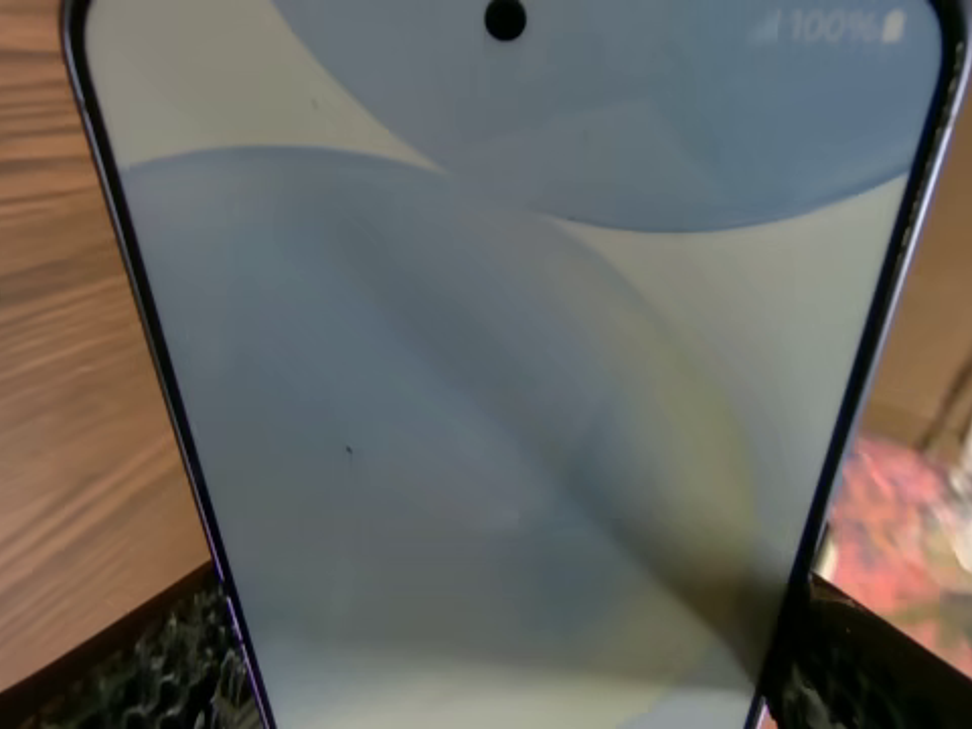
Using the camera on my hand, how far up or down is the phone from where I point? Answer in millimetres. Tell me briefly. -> Just 56 mm up.
